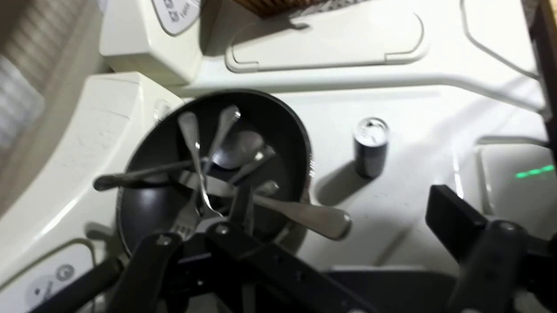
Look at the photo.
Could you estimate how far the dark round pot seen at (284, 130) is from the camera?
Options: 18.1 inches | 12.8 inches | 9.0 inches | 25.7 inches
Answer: 12.8 inches
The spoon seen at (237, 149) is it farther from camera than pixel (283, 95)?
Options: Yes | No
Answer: No
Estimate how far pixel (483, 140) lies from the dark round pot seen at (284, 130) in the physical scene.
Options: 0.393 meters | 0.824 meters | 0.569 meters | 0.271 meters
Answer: 0.271 meters
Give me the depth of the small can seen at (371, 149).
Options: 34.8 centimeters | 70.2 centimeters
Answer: 34.8 centimeters
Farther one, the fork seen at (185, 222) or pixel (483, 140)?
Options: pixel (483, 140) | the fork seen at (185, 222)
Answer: pixel (483, 140)
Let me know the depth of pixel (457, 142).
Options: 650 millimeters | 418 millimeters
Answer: 418 millimeters
